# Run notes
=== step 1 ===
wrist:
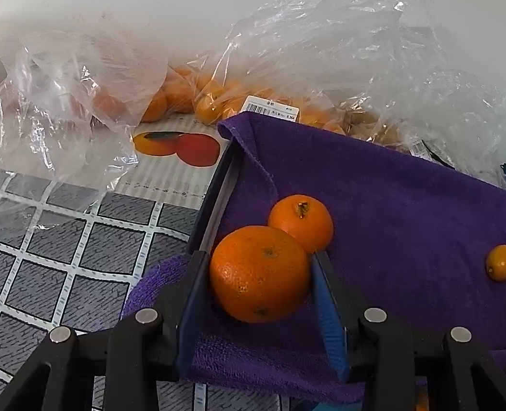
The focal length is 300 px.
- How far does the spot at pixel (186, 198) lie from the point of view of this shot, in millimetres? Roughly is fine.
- Approx. 220 mm
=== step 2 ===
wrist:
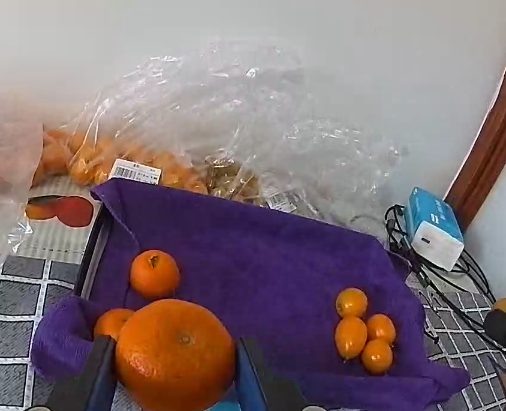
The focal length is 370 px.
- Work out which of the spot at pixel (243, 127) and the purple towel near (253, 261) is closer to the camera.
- The purple towel near (253, 261)
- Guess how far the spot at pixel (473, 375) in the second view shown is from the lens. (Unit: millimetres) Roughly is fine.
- Approx. 364 mm
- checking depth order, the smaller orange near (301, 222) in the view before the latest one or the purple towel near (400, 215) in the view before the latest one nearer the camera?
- The smaller orange
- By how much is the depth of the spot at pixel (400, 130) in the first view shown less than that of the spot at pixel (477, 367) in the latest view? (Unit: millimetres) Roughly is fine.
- 88 mm
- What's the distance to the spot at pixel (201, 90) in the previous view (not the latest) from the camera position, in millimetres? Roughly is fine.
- Approx. 295 mm
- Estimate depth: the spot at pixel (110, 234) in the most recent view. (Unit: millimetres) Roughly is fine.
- Approx. 325 mm
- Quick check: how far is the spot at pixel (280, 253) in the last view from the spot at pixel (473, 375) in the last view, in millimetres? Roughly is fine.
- Approx. 295 mm
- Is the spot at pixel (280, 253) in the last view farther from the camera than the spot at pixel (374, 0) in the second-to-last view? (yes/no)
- Yes
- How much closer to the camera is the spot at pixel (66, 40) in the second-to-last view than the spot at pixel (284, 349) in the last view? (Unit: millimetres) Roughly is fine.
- 87 mm
